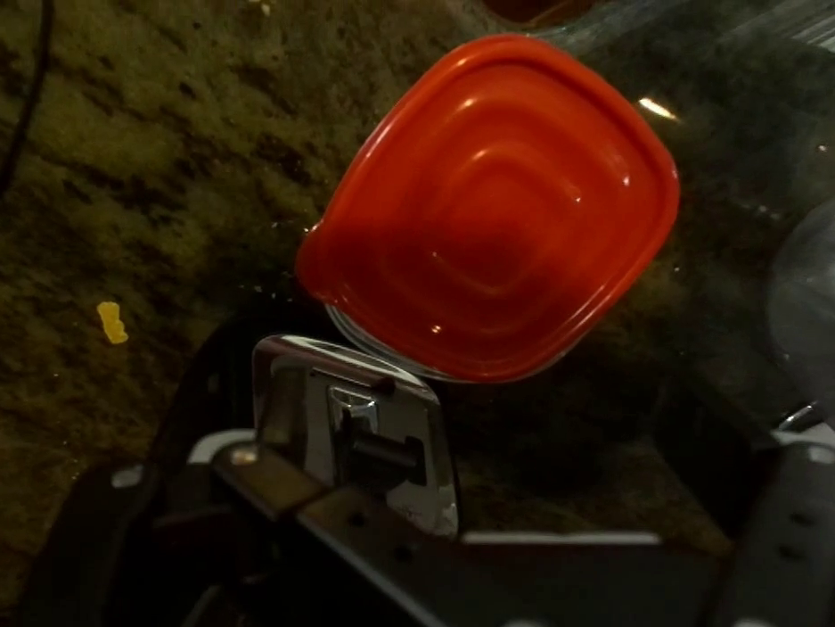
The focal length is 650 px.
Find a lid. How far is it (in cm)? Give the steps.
Location: (494, 214)
Endpoints: (384, 352), (605, 82)
Size in pixels = sqrt((605 - 384)**2 + (352 - 82)**2) = 349 px
Real size ~ 16.4 cm
Depth = focal length * real size / size in pixels = 650 * 16.4 / 349 = 30.5 cm
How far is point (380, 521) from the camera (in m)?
0.091
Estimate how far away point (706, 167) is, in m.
0.413
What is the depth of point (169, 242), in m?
0.404
